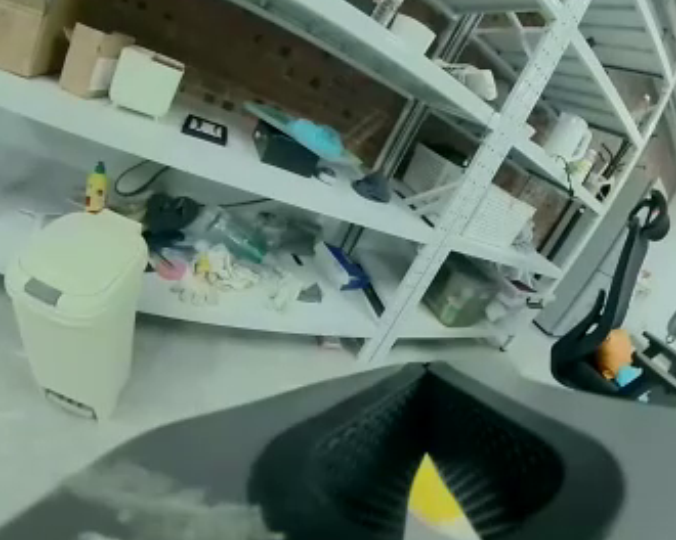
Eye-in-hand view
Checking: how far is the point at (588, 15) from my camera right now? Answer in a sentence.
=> In camera coordinates, the point at (588, 15) has a depth of 83.7 centimetres.
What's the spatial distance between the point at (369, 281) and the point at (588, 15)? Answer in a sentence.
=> A straight line from the point at (369, 281) to the point at (588, 15) would be 171.8 centimetres long.
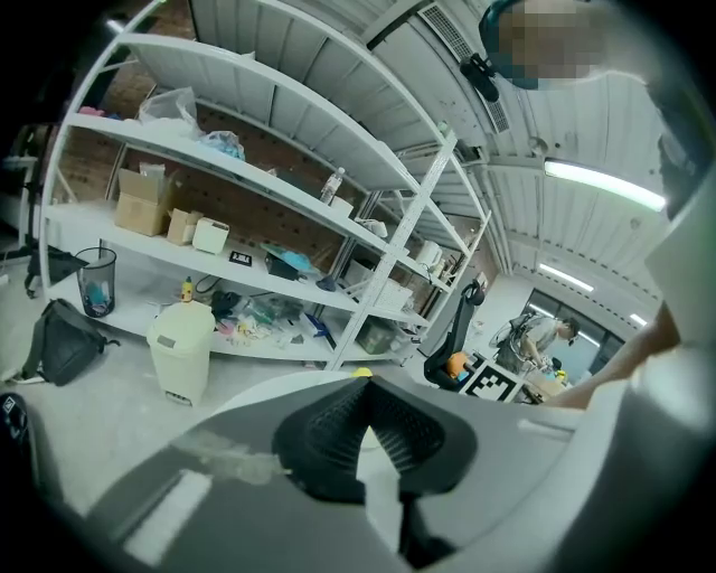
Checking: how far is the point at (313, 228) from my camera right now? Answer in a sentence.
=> In camera coordinates, the point at (313, 228) has a depth of 133.2 centimetres.
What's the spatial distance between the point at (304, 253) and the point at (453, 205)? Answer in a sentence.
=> A straight line from the point at (304, 253) to the point at (453, 205) would be 159.2 centimetres long.
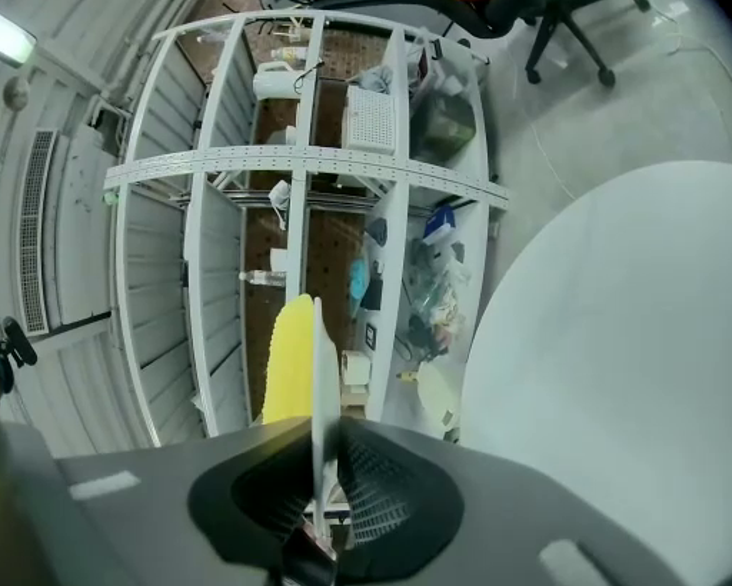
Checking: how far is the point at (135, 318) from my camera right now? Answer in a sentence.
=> In camera coordinates, the point at (135, 318) has a depth of 71.0 centimetres.
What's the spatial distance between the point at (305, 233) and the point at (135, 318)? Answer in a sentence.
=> A straight line from the point at (305, 233) to the point at (135, 318) would be 110.5 centimetres long.
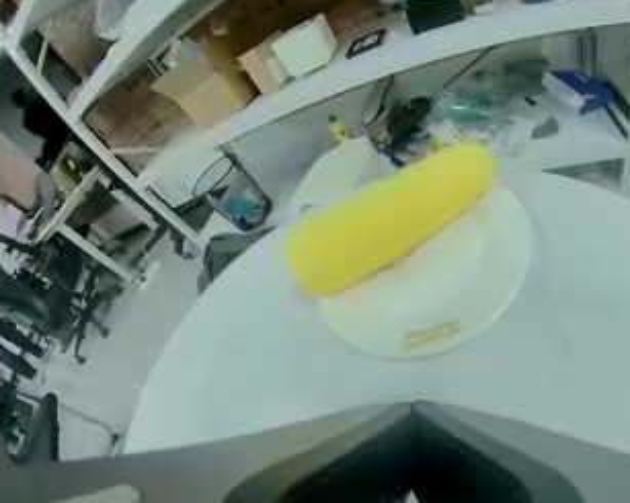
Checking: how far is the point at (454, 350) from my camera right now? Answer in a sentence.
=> In camera coordinates, the point at (454, 350) has a depth of 14.3 centimetres.
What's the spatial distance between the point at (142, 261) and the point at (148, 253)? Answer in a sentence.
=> A straight line from the point at (142, 261) to the point at (148, 253) would be 8.0 centimetres long.
